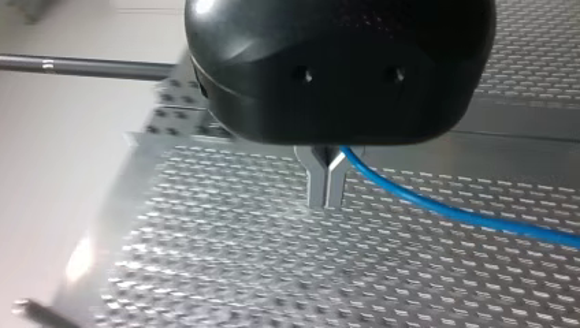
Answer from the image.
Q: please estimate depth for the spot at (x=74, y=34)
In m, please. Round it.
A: 1.88 m.
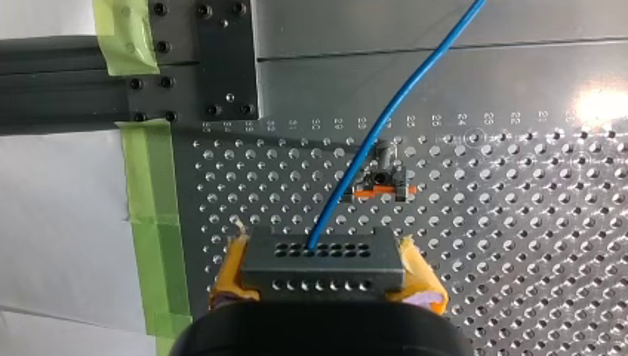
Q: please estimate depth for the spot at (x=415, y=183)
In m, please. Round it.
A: 0.38 m.
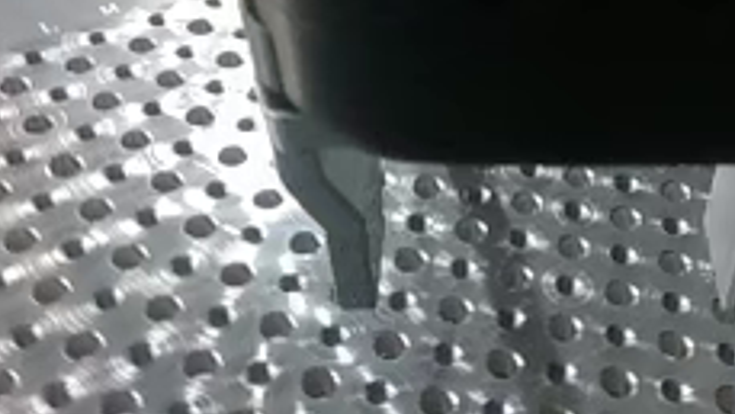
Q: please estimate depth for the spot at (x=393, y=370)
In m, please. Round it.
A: 0.24 m.
